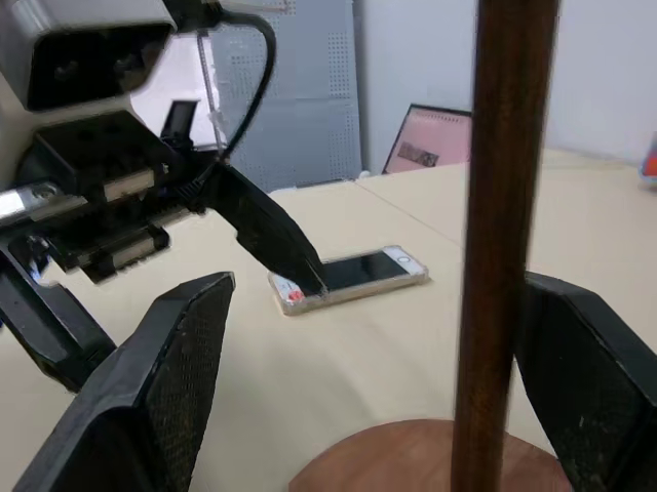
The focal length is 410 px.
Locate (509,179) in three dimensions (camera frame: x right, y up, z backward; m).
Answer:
(0.032, 0.011, -0.068)

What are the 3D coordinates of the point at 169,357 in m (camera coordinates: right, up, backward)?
(-0.024, -0.018, -0.064)

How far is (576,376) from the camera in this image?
0.233ft

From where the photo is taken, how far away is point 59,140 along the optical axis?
0.124m

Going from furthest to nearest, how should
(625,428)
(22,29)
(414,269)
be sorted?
(414,269) > (22,29) > (625,428)

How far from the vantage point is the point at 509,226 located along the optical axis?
67 mm

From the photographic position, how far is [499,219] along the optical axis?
68 mm

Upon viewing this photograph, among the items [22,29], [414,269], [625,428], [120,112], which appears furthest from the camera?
[414,269]

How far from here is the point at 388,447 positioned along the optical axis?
170 millimetres

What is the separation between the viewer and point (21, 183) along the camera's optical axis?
13.3 centimetres

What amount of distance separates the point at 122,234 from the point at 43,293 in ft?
0.133

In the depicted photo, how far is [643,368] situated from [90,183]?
13.9 cm

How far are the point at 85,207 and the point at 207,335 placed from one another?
75mm

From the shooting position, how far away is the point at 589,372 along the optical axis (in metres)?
0.067

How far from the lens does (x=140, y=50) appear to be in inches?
5.06

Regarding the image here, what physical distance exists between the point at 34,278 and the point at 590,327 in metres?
0.143

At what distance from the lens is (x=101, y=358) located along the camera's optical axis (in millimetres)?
105

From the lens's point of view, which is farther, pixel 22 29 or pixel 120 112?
pixel 120 112

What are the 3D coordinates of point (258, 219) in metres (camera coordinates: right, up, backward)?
(-0.026, 0.010, -0.168)

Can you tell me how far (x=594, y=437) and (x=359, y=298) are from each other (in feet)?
0.850

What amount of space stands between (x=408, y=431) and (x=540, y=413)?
0.340 ft

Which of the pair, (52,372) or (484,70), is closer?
(484,70)

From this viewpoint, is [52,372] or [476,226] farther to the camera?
[52,372]
